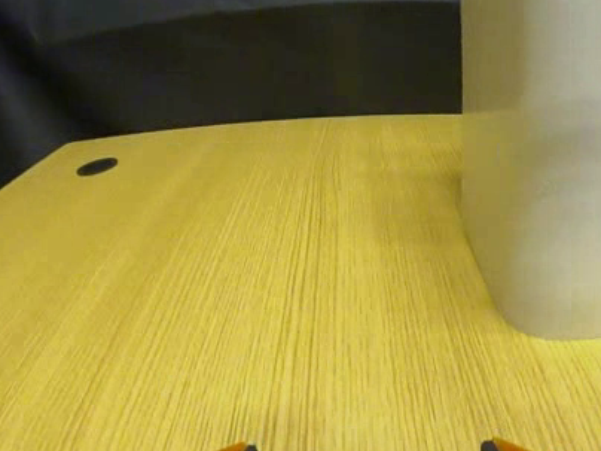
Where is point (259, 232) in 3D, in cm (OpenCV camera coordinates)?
(-3.0, 0.6, 34.6)

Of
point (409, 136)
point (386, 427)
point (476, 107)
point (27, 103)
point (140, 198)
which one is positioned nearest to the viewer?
point (386, 427)

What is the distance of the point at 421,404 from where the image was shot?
18.7 centimetres

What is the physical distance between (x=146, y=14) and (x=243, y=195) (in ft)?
1.265

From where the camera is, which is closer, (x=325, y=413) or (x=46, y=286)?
(x=325, y=413)

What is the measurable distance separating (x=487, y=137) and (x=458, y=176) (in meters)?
0.180

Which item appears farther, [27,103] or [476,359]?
[27,103]

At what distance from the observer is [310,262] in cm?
30.3

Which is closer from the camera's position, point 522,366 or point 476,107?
point 522,366

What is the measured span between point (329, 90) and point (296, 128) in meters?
0.082

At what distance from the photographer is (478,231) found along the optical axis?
10.79 inches

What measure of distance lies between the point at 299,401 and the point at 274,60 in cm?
52.8

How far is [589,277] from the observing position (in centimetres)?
18.8

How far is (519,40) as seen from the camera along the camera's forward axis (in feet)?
0.534

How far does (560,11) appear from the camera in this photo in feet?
0.458

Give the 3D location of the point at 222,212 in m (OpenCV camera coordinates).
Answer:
(-0.064, -0.013, 0.384)

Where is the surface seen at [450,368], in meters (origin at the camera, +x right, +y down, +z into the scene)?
(0.068, 0.075, 0.203)

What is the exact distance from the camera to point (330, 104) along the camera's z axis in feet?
2.055

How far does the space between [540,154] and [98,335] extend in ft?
0.824

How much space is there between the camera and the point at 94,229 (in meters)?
0.382

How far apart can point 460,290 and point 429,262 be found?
0.121 feet

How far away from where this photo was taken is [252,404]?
7.78 inches

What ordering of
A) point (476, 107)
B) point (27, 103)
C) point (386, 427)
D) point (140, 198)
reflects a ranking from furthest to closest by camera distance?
point (27, 103)
point (140, 198)
point (476, 107)
point (386, 427)
